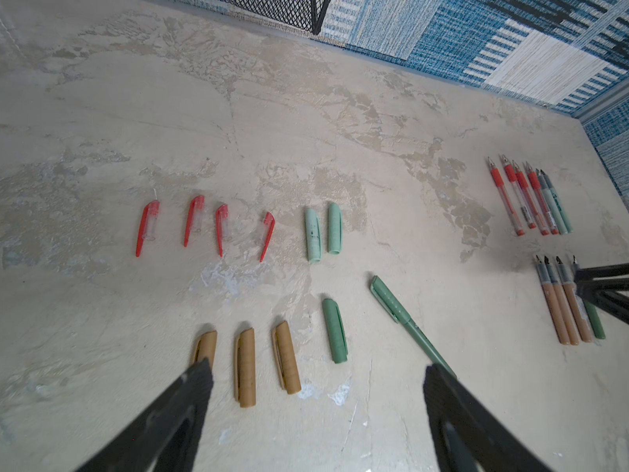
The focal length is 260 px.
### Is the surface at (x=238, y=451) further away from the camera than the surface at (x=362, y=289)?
No.

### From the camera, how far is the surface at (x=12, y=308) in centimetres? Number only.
20.4

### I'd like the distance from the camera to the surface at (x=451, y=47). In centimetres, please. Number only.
49.6

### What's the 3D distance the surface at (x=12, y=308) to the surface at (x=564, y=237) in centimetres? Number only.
73.0

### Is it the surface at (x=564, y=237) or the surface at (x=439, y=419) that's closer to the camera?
surface at (x=439, y=419)

